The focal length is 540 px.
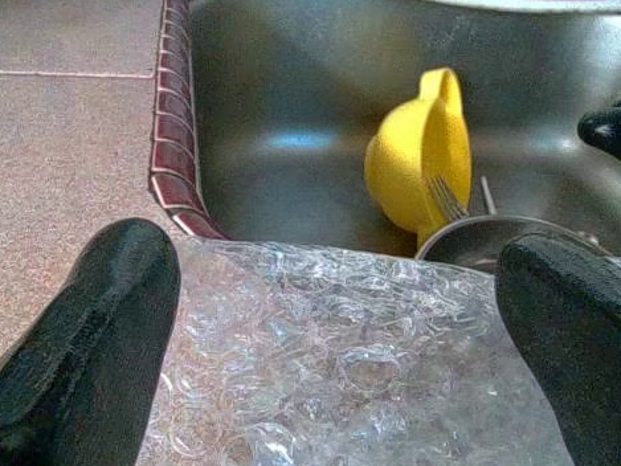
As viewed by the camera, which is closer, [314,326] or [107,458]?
[107,458]

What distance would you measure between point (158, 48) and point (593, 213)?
39.1 centimetres

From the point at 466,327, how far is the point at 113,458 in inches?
2.94

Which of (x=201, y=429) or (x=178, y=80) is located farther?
(x=178, y=80)

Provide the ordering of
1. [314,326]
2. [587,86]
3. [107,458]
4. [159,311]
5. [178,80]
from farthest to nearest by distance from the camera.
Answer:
1. [587,86]
2. [178,80]
3. [314,326]
4. [159,311]
5. [107,458]

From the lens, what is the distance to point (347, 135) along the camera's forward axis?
46.5cm

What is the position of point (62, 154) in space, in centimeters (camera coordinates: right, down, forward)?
(-8.8, -2.8, 18.8)

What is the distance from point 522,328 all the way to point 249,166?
349mm

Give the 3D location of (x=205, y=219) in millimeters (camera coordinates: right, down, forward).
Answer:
(-34, -4, 172)

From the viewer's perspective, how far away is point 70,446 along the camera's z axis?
0.06 m

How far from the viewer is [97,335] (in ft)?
0.21

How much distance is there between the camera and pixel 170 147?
198 mm

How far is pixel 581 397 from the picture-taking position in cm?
7.8

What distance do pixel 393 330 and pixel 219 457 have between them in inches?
1.64

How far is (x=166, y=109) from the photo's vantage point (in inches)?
8.56

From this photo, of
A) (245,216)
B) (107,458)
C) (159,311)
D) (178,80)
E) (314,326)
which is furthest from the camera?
(245,216)

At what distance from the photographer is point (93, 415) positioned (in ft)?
0.21

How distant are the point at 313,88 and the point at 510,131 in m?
0.20

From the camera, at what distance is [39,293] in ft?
0.46

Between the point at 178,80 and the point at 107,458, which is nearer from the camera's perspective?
the point at 107,458

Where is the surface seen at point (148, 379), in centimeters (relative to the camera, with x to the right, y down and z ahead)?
(-2.6, 2.3, 8.4)

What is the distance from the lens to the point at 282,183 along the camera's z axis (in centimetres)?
43.1

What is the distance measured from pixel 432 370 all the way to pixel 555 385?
0.086 feet
